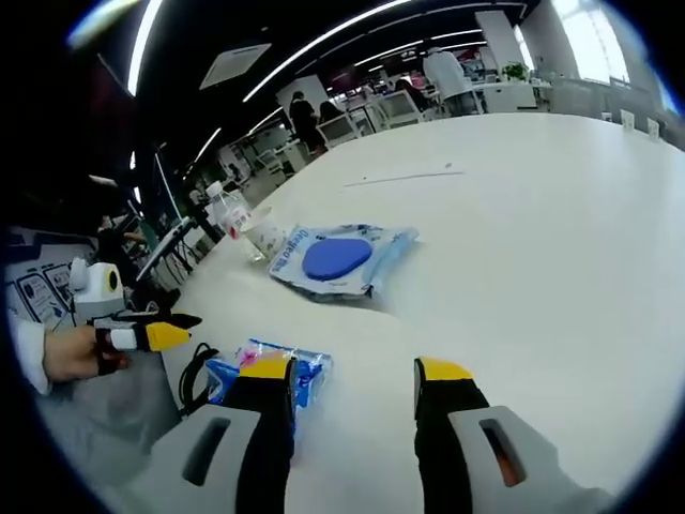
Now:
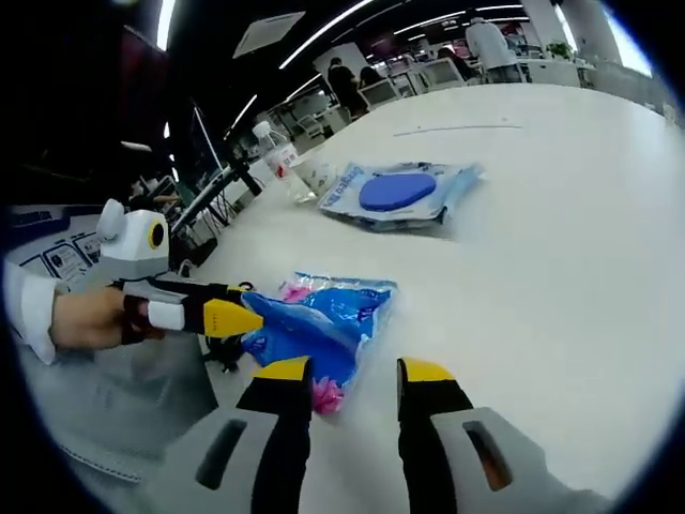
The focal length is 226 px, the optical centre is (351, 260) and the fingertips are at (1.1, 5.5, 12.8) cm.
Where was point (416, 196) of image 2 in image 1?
[352, 265]
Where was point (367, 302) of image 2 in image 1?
[306, 371]
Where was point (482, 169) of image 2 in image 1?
[417, 233]
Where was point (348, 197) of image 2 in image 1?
[294, 262]
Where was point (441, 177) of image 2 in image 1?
[377, 243]
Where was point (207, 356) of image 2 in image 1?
[182, 410]
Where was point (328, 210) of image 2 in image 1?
[275, 276]
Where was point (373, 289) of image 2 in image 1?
[309, 361]
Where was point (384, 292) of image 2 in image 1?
[318, 366]
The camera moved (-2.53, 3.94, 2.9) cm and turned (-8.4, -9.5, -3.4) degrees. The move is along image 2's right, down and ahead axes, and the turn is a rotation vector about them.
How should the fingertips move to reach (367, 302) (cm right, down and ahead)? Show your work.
Same point in image 1: (306, 371)
Lens distortion: too large to triangulate
Estimated depth ≈ 15.9 cm
Right of the camera = (x − centre x) × depth ÷ focal length = (367 − 351) × 15.9 ÷ 226 = 1.1 cm
Down from the camera = (y − centre y) × depth ÷ focal length = (302 − 260) × 15.9 ÷ 226 = 3.0 cm
Offset = (right, down, depth) − fingertips = (1.1, 3.0, 15.9) − (1.1, 5.5, 12.8) = (0.0, -2.5, 3.1) cm
Would the fingertips close on that exact spot? no
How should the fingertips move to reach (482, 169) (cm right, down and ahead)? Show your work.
Same point in image 1: (417, 233)
Lens distortion: too large to triangulate
Estimated depth ≈ 20.5 cm
Right of the camera ≈ 14.4 cm
Down from the camera ≈ -10.1 cm
Offset = (right, down, depth) − fingertips = (14.4, -10.1, 20.5) − (1.1, 5.5, 12.8) = (13.3, -15.6, 7.7) cm
Would the fingertips close on that exact spot? no
